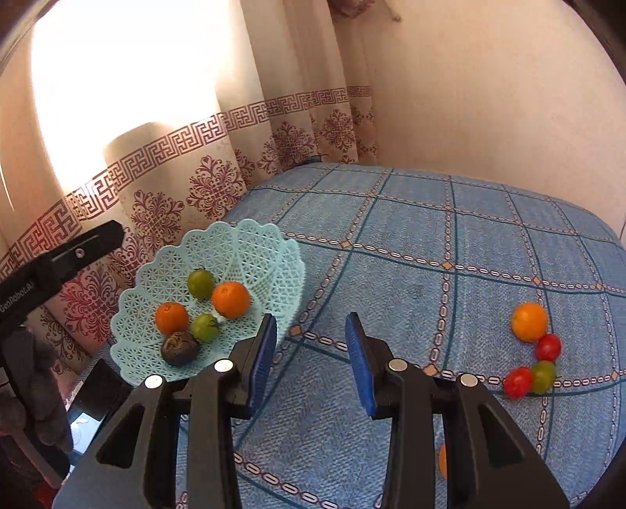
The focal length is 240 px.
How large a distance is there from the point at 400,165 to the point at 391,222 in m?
0.874

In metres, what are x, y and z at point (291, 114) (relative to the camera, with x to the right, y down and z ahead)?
(-0.050, -0.373, 0.546)

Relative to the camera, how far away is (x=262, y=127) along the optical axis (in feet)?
1.550

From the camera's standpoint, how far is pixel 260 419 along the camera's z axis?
0.158m

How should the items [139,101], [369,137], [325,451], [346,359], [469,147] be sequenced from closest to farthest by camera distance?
[325,451] < [346,359] < [139,101] < [469,147] < [369,137]

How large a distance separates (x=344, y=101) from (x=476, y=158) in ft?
2.103

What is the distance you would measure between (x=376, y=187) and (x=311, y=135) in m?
0.305

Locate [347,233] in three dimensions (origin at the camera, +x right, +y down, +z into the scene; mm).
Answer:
(48, -33, 316)

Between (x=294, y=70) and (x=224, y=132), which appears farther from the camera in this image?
(x=294, y=70)

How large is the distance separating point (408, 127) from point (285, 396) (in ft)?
3.601

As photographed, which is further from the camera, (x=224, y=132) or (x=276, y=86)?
(x=276, y=86)

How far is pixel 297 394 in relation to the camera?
17.2cm

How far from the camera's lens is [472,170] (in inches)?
33.24

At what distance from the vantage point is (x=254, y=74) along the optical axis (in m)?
0.400

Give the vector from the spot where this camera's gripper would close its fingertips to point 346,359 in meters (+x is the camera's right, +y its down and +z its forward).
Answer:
(0.029, 0.049, 0.061)

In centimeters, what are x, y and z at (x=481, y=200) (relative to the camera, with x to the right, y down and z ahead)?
(29.5, -10.0, 33.4)

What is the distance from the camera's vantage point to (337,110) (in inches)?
25.79

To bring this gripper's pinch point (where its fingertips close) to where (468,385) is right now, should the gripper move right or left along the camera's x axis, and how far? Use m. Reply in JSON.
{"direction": "right", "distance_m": 0.050}

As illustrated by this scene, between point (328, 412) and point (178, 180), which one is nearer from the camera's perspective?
point (328, 412)

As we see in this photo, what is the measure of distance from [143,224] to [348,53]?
100.5 cm

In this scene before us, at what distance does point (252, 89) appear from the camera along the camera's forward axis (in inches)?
16.35

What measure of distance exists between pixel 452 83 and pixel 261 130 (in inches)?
32.67

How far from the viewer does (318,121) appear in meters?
0.681

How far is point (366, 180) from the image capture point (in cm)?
43.5

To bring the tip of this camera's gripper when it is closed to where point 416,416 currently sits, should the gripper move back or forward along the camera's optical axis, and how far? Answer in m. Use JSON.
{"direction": "back", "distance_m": 0.080}

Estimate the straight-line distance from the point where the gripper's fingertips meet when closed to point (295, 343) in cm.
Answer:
9.2

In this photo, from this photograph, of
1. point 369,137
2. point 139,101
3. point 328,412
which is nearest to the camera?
point 328,412
